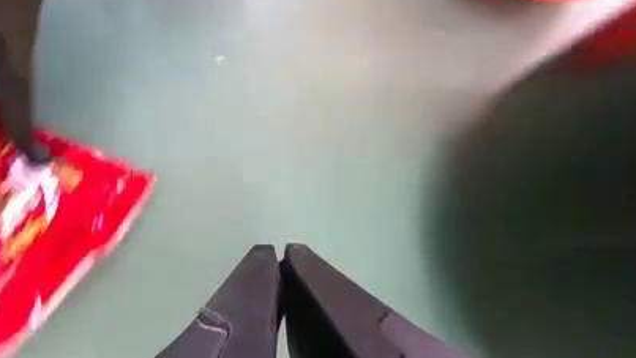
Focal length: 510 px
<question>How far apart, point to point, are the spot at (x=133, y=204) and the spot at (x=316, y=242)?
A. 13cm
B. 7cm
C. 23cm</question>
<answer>B</answer>
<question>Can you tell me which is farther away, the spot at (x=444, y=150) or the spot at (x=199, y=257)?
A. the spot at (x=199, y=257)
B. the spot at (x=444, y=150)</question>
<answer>B</answer>
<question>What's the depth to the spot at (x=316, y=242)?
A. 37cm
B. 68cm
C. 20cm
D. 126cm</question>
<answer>C</answer>
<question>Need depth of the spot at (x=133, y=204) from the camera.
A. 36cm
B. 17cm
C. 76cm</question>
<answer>B</answer>
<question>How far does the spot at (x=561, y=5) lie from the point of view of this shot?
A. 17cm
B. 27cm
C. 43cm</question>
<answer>B</answer>
